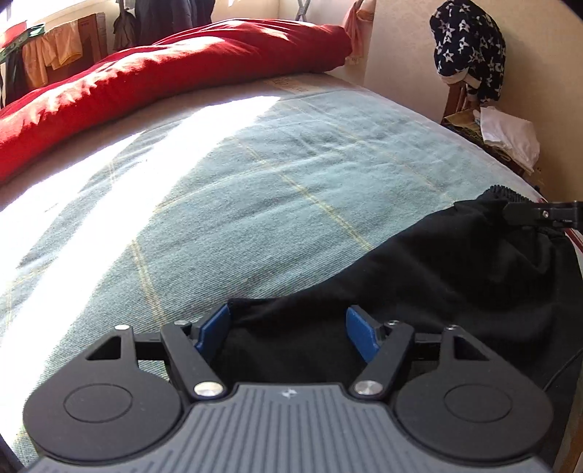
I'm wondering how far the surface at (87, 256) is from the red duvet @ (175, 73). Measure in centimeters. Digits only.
41.2

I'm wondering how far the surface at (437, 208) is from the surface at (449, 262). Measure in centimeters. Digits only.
11.1

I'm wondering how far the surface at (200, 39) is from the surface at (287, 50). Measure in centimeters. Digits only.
21.2

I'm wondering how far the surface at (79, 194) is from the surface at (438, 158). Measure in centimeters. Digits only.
49.4

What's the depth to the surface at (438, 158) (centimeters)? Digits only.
35.0

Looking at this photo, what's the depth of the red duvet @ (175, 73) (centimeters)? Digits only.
41.6

